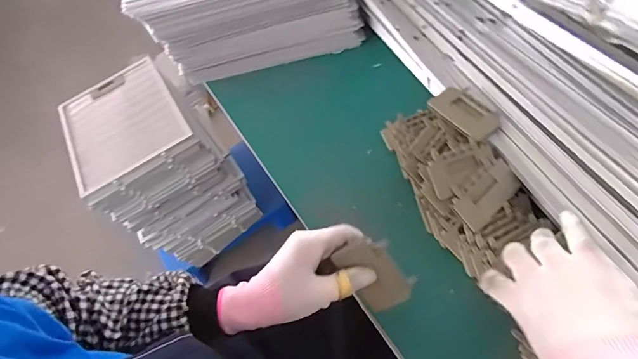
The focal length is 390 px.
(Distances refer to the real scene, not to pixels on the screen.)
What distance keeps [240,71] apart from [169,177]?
1.014ft

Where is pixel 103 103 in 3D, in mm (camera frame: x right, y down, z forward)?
(-544, -193, 989)

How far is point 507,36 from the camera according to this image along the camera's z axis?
0.538 meters

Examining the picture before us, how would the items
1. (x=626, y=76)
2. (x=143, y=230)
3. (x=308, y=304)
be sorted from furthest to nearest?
(x=143, y=230)
(x=626, y=76)
(x=308, y=304)

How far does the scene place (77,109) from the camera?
990mm

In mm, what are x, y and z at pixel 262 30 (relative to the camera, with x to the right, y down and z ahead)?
(-99, -258, 680)

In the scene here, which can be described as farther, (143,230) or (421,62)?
(143,230)

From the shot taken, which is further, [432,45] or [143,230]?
[143,230]

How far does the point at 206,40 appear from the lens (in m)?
0.691

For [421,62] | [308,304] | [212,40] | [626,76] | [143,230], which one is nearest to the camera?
[308,304]

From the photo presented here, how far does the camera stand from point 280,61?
28.68 inches

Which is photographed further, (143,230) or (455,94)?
(143,230)

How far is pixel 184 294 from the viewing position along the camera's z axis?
372mm

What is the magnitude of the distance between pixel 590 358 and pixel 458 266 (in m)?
0.219

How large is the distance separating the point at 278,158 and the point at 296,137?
0.064m

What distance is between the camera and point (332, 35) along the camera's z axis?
686mm

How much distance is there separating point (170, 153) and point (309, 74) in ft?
1.111

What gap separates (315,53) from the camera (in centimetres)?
71.9

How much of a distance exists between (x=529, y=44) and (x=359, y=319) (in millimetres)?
440

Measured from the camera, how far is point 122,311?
0.369 m

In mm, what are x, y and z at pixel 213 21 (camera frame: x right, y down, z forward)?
(-179, -268, 664)

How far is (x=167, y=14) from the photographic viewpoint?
655mm

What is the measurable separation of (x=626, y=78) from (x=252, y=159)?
1.121 m
